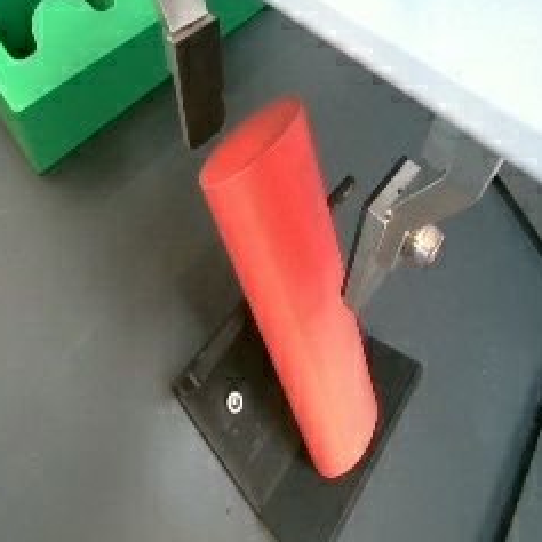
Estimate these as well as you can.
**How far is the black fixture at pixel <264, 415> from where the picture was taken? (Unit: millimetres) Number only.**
223

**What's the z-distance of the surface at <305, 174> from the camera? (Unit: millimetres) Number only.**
140

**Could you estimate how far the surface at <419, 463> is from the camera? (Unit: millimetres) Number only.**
264

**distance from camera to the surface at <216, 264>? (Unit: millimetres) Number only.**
240

